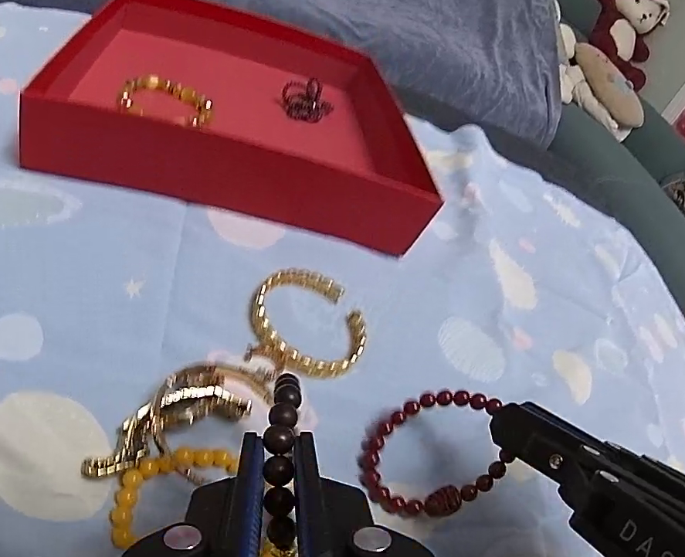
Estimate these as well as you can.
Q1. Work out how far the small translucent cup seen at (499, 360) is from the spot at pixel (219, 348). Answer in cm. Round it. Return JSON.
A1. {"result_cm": null}

Q2. Does the camera see the spot at pixel (610, 214) at a greater distance than the spot at pixel (218, 104)? Return JSON.
A2. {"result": true}

Q3. Where in the image can you see a red tray? Return JSON.
A3. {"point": [215, 172]}

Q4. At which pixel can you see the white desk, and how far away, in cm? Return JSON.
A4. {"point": null, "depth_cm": null}

